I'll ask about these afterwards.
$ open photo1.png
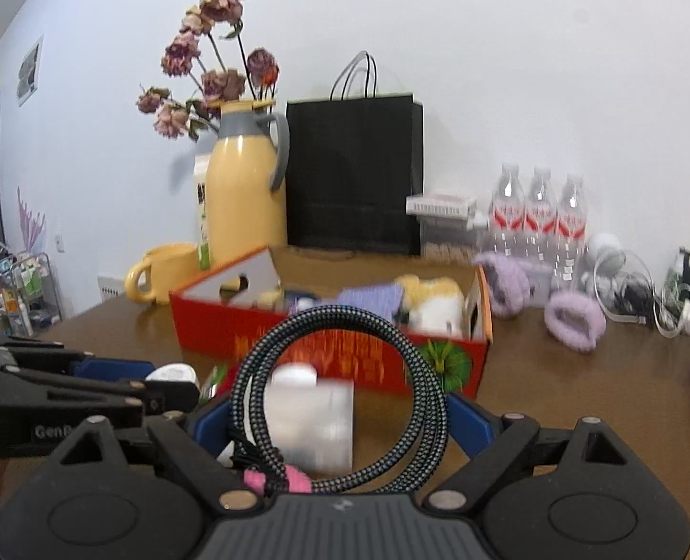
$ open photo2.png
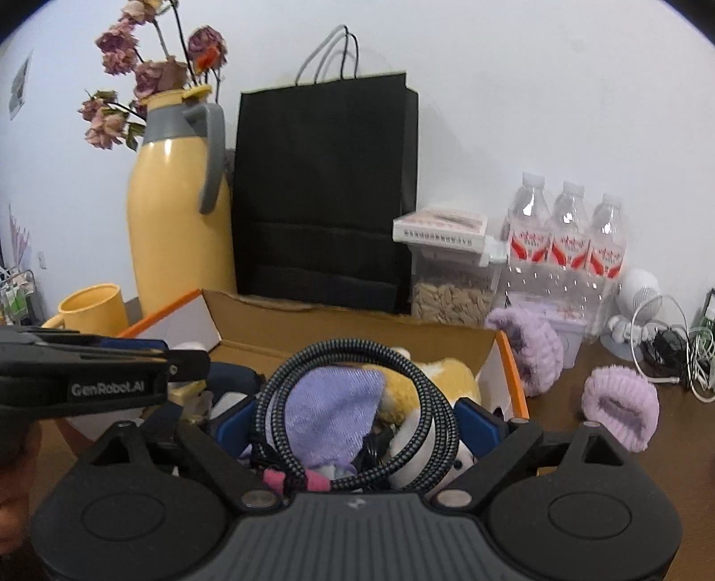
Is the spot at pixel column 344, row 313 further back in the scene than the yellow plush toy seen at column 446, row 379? yes
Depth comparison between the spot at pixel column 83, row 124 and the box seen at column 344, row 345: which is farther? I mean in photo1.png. the spot at pixel column 83, row 124
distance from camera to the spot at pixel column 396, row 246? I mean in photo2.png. about 388 mm
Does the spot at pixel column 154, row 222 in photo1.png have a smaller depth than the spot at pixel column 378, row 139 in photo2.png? no
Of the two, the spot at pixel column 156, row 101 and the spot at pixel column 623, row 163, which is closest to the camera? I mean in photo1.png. the spot at pixel column 623, row 163
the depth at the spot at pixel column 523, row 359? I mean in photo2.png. about 289 mm
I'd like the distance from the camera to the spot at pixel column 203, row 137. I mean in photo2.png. about 317 mm
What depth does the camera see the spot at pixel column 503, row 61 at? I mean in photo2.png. about 334 mm
